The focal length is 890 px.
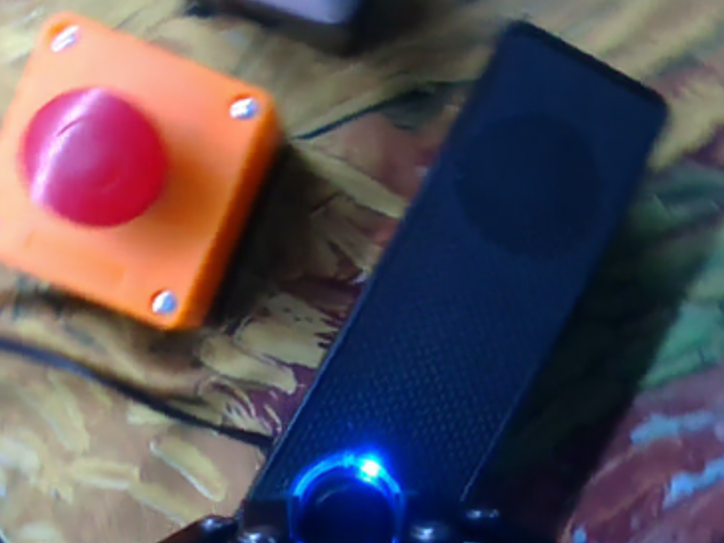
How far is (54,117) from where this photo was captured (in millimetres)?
240

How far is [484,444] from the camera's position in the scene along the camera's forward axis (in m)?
0.27

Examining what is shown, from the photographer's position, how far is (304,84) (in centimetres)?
32.7

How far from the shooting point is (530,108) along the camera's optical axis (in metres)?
0.27

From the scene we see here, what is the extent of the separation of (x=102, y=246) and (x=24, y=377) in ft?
0.28

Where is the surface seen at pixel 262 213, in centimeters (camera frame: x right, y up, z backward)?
(-3.6, 2.1, -32.3)

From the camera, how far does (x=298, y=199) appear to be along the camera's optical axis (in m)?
0.32

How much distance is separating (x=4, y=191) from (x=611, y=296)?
0.669 feet

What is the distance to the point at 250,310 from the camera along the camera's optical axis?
1.046 feet

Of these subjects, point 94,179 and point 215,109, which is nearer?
point 94,179

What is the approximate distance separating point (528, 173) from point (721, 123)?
0.10m

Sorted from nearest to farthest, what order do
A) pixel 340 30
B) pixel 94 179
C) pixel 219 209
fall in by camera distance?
pixel 94 179 → pixel 219 209 → pixel 340 30

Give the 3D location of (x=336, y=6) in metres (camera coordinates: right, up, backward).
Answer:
(-0.008, 0.082, -0.277)

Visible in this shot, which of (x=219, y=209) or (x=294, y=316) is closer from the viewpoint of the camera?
(x=219, y=209)

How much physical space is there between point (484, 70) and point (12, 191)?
0.14m

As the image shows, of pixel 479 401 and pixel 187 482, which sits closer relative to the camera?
pixel 479 401

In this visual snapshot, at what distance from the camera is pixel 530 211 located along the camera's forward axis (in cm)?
26.6

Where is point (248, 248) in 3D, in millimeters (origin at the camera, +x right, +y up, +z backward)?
(-41, 8, -322)

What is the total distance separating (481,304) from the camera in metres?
0.27

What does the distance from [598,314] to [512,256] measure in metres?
0.07

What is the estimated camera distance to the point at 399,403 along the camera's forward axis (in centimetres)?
26.5

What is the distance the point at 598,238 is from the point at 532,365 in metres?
0.04

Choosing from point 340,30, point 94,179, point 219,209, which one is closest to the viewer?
point 94,179
